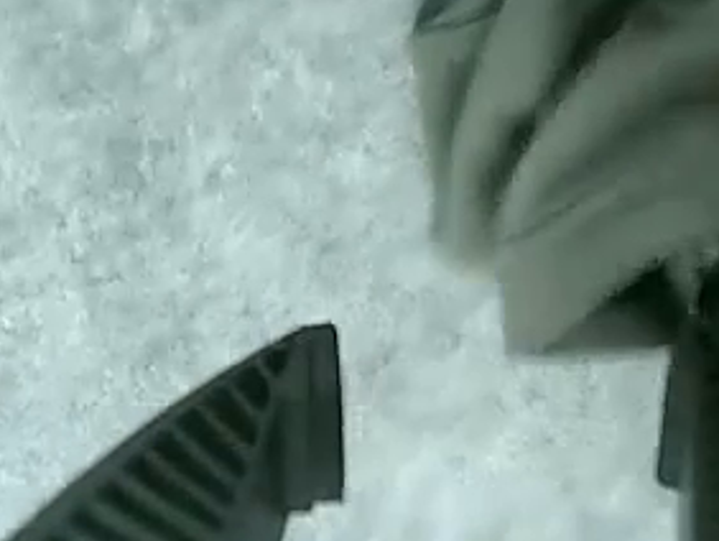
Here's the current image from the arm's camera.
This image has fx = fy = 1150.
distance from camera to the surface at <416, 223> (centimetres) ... 22.1
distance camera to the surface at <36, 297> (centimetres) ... 23.6
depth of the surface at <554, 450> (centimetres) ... 23.3
